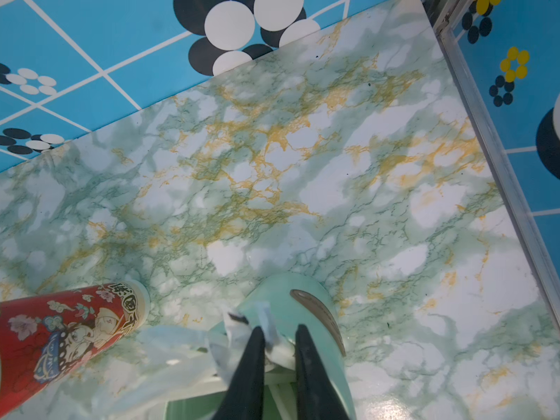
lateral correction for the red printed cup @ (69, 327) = Left: 172 mm.
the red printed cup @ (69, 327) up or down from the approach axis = Down.
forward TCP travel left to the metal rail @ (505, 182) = 189 mm.
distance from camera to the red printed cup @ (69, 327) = 196 mm.
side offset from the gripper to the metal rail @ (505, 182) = Right: 262 mm.
